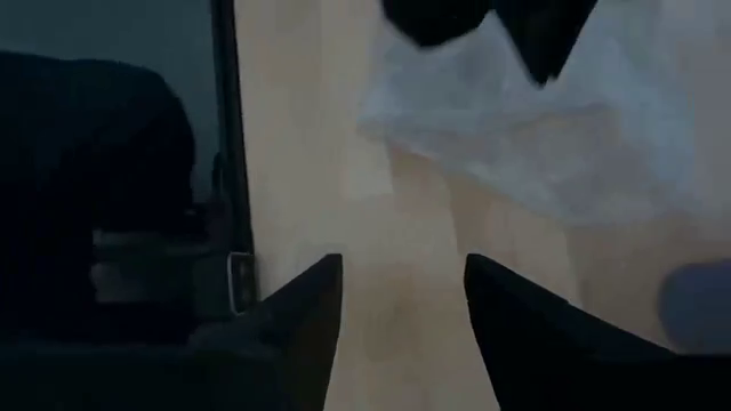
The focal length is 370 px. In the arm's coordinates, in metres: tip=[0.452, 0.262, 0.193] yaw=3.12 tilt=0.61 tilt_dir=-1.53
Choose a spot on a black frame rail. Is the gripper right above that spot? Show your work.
Black frame rail: at (224, 148)
Going straight down, the gripper lands at: (391, 290)
Gap right in the picture ≈ -0.140 m
Gap up in the picture ≈ 0.115 m
Picture right, in the arm's axes = (cos(yaw), sin(yaw)) = (cos(3.12), sin(3.12)) = (-1.000, 0.022)
Picture up, in the arm's axes = (-sin(yaw), cos(yaw)) = (-0.022, -1.000)
Move = gap right * picture right + gap up * picture up = -0.140 * (-1.000, 0.022) + 0.115 * (-0.022, -1.000) = (0.137, -0.118) m
Goal = tip + move = (0.452, 0.262) + (0.137, -0.118) = (0.589, 0.144) m
Length of the move = sqrt(0.137^2 + (-0.118)^2) = 0.181 m
Lined up (within 0.02 m)? 0.181 >= 0.02, so no
